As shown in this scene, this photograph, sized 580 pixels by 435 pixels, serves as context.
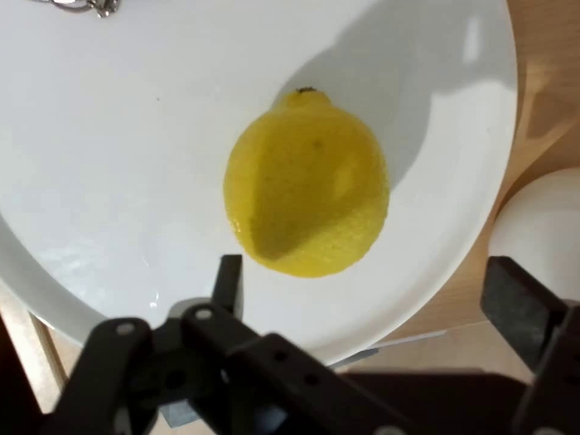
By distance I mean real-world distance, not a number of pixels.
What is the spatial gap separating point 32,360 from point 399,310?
20.2 cm

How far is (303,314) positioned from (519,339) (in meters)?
0.118

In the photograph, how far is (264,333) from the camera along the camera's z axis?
0.778 ft

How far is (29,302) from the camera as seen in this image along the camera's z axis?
21.3 cm

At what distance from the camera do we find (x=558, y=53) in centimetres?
21.2

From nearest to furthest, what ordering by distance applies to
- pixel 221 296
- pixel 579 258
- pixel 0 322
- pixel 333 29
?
pixel 221 296
pixel 579 258
pixel 333 29
pixel 0 322

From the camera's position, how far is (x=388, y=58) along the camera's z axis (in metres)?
0.203

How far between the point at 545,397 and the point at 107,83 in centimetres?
19.8

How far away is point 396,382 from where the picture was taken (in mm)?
93

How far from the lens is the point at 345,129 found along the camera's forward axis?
159mm

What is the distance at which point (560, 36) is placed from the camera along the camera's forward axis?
0.688 feet

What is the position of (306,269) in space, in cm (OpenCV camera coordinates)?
(0.6, 2.0, 17.4)

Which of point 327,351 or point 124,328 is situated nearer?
point 124,328

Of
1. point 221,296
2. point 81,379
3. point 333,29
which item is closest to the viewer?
point 81,379

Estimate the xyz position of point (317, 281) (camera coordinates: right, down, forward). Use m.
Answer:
(0.014, 0.034, 0.232)

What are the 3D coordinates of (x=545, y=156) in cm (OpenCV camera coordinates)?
(12.9, -3.1, 22.6)

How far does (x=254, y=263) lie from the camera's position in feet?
0.747

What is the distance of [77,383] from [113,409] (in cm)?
1.2

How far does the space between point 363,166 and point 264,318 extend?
0.112 meters

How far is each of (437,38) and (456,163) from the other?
0.192 ft

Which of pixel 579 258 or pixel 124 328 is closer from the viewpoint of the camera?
pixel 124 328

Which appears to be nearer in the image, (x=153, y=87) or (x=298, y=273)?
(x=298, y=273)

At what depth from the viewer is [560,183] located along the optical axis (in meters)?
0.202
